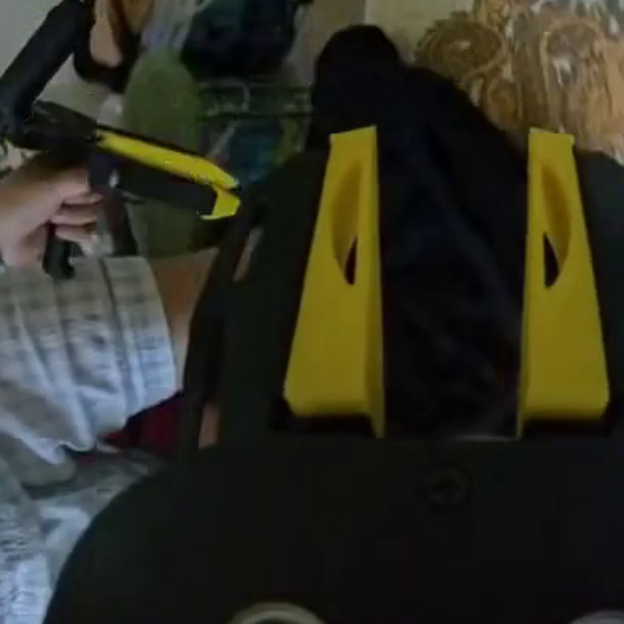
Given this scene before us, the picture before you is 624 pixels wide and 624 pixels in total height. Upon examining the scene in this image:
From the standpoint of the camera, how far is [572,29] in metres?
0.14

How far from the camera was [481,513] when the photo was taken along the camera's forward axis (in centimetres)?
5.1

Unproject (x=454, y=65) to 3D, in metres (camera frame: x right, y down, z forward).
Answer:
(0.066, -0.117, 0.185)

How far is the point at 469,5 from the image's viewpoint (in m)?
0.17

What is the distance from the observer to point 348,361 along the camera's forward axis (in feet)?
0.24

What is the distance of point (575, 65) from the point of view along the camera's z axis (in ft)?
0.46

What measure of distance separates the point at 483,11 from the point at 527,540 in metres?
0.21

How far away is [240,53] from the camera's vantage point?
30.39 inches

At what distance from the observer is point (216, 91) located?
0.74m

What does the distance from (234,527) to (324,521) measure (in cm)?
1.2

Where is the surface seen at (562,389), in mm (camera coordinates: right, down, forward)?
(36, 14, 62)

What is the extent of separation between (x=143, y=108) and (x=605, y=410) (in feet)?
1.90

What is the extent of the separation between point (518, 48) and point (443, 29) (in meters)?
0.04

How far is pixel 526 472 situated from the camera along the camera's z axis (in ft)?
0.17

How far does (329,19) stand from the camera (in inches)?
30.34

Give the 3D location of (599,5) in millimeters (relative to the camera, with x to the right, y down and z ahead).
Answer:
(112, -119, 123)

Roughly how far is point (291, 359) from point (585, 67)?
0.540ft

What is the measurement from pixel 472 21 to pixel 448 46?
0.02 m
